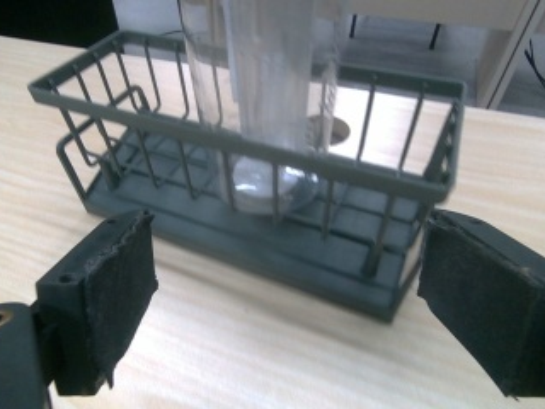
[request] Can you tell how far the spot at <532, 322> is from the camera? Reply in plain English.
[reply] Close to 6.8 cm.
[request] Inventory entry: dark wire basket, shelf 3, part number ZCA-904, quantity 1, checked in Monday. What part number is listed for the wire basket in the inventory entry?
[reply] ZCA-904
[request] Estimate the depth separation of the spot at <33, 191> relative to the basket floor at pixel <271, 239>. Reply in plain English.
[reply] About 5.7 cm further away.
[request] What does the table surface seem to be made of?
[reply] Light wood or wood-look laminate
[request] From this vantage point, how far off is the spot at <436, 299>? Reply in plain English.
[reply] Approximately 9.4 cm.
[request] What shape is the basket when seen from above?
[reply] A long rectangle
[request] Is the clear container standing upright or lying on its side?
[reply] Standing upright
